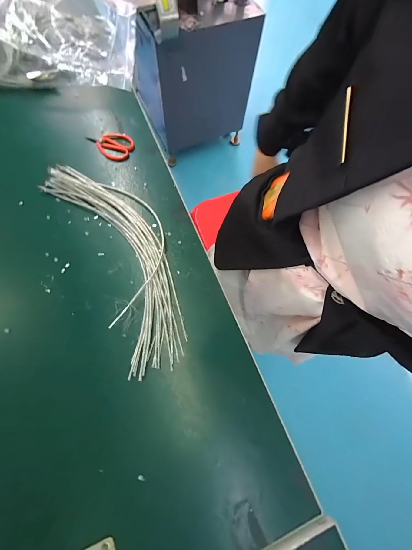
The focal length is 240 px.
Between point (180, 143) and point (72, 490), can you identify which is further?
point (180, 143)

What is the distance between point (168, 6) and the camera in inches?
30.88

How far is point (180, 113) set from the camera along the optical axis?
4.182ft

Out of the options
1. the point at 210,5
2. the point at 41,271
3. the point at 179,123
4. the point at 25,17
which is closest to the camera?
the point at 41,271

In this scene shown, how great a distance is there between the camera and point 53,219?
0.484 metres

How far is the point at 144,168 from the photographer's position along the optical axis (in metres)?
0.543

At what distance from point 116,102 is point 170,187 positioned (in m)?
0.302

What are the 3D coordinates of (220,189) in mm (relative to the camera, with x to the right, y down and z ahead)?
(100, -606, 1720)

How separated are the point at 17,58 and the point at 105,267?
0.583 meters

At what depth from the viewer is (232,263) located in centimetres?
47.7

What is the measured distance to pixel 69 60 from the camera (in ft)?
1.955

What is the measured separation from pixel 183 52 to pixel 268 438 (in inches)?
53.77

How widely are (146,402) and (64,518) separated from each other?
7.45 inches

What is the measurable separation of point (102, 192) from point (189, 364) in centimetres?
42.5

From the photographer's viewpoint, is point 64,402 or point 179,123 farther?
point 179,123

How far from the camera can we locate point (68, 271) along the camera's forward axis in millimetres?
450

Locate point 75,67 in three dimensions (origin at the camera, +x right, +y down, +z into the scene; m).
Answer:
(-0.318, -0.506, 0.589)

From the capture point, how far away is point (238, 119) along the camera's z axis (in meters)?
1.469

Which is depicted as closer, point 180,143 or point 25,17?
point 25,17

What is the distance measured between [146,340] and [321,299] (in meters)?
0.285

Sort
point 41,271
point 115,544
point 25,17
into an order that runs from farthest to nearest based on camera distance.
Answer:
point 25,17, point 41,271, point 115,544

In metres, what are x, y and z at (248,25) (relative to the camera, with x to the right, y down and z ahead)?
(0.177, -1.048, 1.013)

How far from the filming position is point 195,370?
0.559 meters
